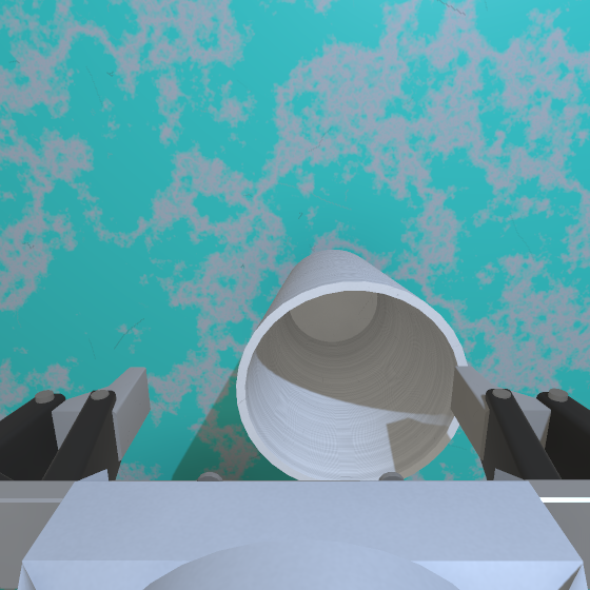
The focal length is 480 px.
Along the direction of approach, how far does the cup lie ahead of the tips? It's 3.0 inches.
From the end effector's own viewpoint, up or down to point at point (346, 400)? That's a move down.
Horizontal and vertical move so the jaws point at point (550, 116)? Move 4.9 inches right and 3.5 inches up.
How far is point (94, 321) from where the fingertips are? The fingertips are 6.5 inches from point (94, 321).
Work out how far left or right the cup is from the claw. 0.9 inches right or so.
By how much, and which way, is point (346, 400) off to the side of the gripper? Maybe 0.8 inches right.
